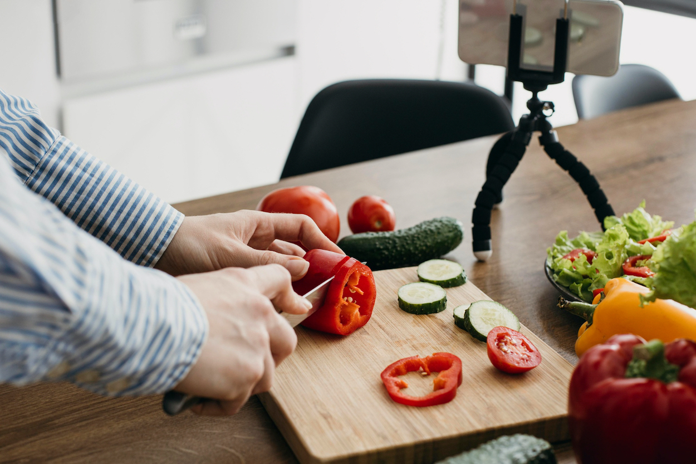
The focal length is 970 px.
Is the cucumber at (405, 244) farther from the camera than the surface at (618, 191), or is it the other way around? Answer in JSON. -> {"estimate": "surface at (618, 191)"}
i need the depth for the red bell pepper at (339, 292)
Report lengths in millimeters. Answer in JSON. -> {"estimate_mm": 809}
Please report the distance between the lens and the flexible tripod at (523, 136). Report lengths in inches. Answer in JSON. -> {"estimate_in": 38.6}
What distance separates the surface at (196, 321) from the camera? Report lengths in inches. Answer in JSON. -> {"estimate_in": 25.4}
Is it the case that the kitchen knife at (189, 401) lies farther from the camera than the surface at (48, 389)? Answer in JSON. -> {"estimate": false}
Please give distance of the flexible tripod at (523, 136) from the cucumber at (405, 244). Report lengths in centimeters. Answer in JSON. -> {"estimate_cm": 16.4}
